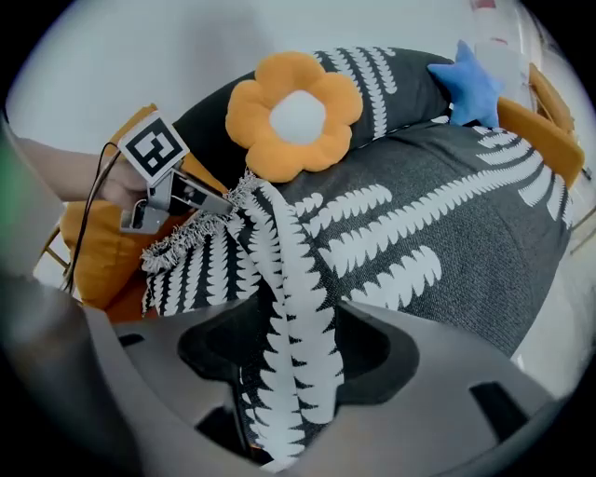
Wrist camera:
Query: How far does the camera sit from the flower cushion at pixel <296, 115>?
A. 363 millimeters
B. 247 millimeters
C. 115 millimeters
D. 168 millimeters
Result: B
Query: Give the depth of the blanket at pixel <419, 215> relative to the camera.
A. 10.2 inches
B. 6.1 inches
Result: B
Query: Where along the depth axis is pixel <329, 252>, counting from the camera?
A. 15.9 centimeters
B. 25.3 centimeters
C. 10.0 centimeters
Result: A
